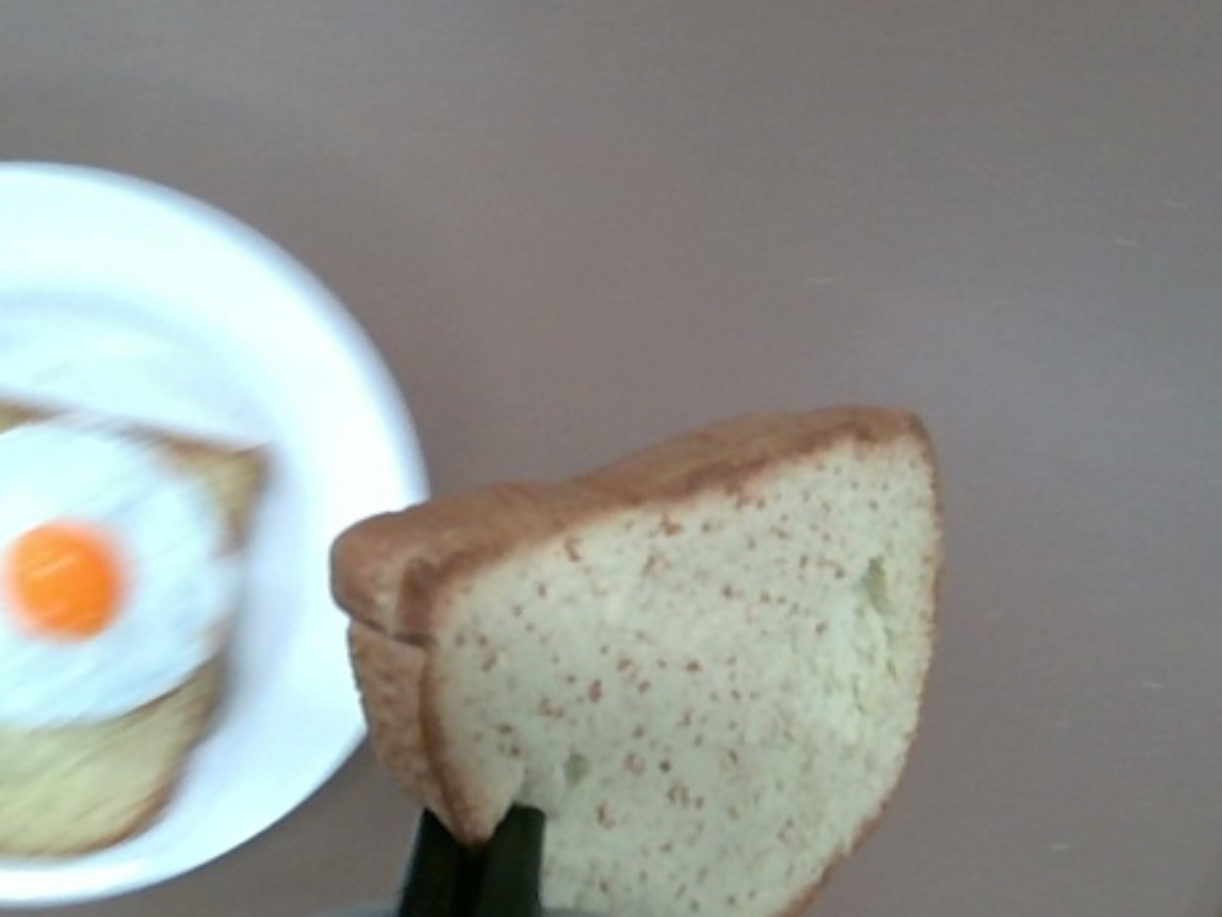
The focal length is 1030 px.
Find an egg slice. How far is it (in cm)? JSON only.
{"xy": [78, 571], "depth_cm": 31.5}
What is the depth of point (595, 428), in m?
0.372
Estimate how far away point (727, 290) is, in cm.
37.4
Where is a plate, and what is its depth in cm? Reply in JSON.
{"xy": [54, 282], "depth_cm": 30.7}
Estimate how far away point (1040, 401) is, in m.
0.412
